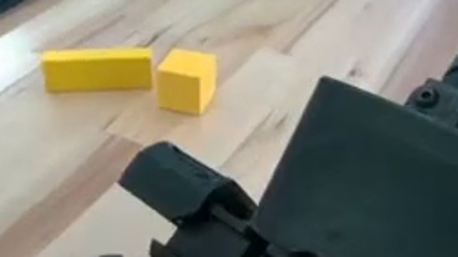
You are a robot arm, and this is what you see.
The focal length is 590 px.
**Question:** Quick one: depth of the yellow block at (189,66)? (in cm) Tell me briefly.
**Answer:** About 38.2 cm.

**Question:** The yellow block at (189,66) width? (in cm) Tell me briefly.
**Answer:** Somewhere near 3.7 cm.

